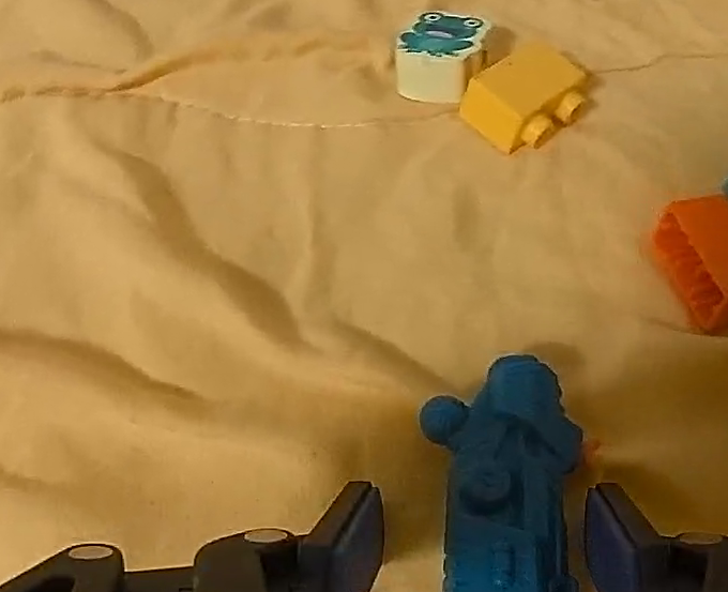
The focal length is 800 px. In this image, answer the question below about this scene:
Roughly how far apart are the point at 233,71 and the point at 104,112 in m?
0.04

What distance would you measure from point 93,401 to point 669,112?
18.3 cm

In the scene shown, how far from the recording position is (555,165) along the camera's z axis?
0.22 meters

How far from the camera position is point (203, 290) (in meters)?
0.19

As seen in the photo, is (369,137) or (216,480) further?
(369,137)

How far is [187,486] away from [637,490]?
0.10m

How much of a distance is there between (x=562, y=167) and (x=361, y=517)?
0.422 ft

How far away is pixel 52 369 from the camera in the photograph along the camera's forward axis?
180 millimetres

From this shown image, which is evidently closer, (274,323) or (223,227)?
(274,323)

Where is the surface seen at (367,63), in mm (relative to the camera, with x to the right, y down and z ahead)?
(0, -73, 243)

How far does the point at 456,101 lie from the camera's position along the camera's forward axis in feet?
0.76

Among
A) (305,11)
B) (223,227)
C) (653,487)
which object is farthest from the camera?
(305,11)

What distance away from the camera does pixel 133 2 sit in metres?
0.27

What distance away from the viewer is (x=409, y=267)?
0.659 ft

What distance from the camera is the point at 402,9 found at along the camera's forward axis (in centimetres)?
26.2

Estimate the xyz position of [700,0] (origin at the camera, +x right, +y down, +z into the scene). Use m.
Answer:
(0.123, -0.113, 0.266)

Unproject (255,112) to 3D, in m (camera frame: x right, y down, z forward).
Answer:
(-0.033, -0.054, 0.233)

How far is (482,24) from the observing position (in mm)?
236

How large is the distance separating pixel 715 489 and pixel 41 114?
21.8 cm

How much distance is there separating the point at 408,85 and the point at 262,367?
0.329 ft

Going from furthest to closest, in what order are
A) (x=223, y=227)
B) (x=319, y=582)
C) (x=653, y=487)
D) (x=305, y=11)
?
(x=305, y=11)
(x=223, y=227)
(x=653, y=487)
(x=319, y=582)

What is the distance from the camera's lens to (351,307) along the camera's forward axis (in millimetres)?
194

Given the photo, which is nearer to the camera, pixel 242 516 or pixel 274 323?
pixel 242 516
